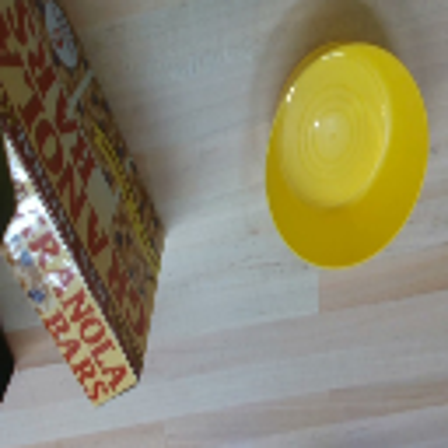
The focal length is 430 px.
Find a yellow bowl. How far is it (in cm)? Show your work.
Position in the image: (348, 162)
Edge pixels: (269, 143), (425, 169)
Apparent size = sqrt((425 - 269)^2 + (169 - 143)^2) = 158 px
Real size ≈ 11.1 cm
Depth = focal length * real size / apparent size = 430 * 11.1 / 158 = 30.2 cm
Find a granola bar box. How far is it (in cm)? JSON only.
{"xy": [106, 229], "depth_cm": 26.9}
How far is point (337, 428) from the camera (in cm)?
45.7
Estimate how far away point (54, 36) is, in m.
0.27
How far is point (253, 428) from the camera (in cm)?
45.6
